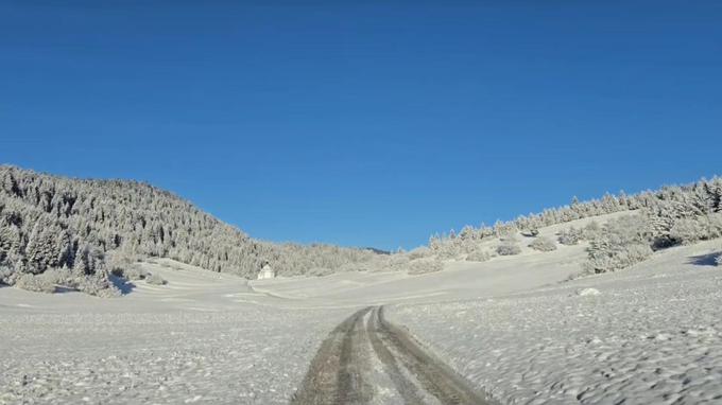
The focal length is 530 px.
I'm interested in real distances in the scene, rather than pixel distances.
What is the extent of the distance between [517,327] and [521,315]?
4200 millimetres

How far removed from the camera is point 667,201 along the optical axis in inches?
2179

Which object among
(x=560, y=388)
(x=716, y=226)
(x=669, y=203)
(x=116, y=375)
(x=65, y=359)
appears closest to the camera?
(x=560, y=388)

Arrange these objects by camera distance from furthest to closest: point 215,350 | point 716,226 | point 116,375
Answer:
point 716,226, point 215,350, point 116,375

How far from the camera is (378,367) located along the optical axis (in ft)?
39.5

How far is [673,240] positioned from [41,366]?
5018cm

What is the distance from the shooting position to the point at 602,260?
47688mm

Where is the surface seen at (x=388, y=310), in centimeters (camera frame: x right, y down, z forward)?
(187, 746, 3666)

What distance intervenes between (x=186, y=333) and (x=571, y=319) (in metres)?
15.0

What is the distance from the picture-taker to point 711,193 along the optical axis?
51562mm

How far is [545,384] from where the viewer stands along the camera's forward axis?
9.07 meters

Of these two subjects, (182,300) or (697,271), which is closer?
(697,271)

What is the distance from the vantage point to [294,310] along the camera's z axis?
146 ft

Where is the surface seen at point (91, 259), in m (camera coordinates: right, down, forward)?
(-28.88, 6.10, 56.81)

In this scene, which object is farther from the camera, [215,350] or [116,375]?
[215,350]

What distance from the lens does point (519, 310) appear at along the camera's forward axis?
24.1 m

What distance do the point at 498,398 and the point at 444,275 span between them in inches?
2529

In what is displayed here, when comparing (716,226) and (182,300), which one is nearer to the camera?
(716,226)

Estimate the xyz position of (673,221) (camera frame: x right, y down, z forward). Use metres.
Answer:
(28.89, 1.72, 48.91)

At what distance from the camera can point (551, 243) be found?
71250mm

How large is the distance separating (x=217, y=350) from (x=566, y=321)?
1104 cm

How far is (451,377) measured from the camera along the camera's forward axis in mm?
10594

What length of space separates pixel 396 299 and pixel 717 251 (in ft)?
103
